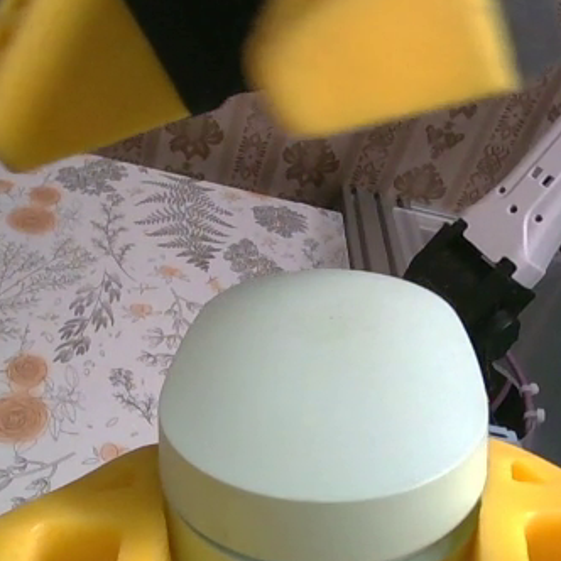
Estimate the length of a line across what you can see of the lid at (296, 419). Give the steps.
Real span ~ 3.7 cm
Opposite edges: (159, 419), (485, 419)
Apparent span = 485 - 159 = 326 px
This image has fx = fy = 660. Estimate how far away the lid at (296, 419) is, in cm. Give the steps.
Distance from the camera = focal length * real span / apparent span = 660 * 3.7 / 326 = 7.5 cm
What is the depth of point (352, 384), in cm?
7.3
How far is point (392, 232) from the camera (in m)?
0.756
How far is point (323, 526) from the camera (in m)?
0.063
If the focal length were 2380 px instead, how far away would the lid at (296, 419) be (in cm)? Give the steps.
Distance from the camera = focal length * real span / apparent span = 2380 * 3.7 / 326 = 27.0 cm
